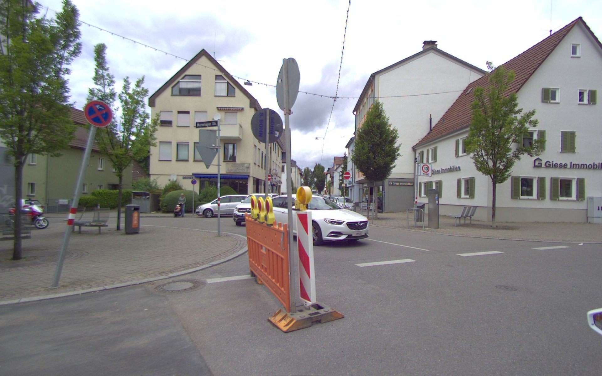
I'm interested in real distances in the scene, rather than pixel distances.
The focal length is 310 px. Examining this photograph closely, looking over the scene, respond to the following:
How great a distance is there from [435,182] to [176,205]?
19.6m

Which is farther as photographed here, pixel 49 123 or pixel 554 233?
pixel 554 233

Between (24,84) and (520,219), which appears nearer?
(24,84)

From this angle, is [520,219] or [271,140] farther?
[520,219]

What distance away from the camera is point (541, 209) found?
56.3ft

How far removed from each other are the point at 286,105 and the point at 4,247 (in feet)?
29.5

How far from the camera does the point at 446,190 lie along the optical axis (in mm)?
21186

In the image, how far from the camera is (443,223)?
48.8 ft

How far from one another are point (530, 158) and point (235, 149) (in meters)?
22.6

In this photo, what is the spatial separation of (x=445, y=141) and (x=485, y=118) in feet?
23.1

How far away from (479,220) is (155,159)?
27.1m

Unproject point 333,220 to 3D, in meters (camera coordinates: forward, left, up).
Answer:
(8.58, -0.83, -0.81)

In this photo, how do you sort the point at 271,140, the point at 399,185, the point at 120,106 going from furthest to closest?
the point at 399,185 > the point at 120,106 > the point at 271,140

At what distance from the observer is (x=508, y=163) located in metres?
14.3

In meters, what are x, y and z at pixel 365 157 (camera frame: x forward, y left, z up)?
(18.32, -3.71, 1.88)

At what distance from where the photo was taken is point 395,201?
27.1 metres

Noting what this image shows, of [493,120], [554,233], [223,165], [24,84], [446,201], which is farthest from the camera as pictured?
[223,165]

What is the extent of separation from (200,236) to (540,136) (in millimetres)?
18379

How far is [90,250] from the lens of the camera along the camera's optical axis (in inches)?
305

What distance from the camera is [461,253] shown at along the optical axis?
7.60 meters

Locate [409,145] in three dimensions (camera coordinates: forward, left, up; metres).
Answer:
(27.09, -9.31, 3.76)

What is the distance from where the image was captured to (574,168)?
17.2m

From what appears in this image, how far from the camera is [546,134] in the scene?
17.2 meters
